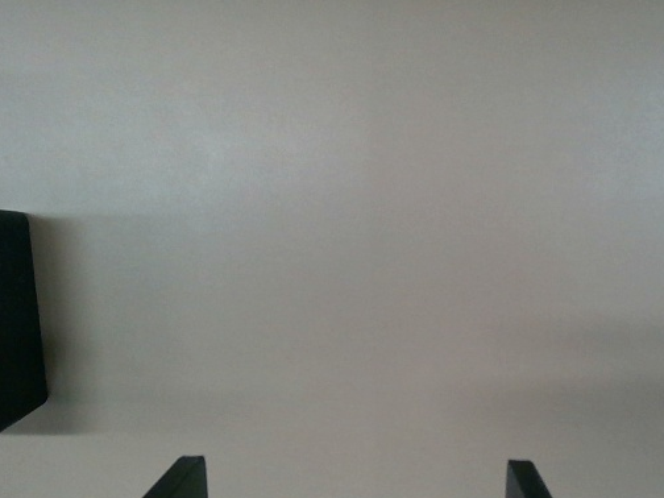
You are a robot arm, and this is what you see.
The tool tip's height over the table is 393 millimeters.
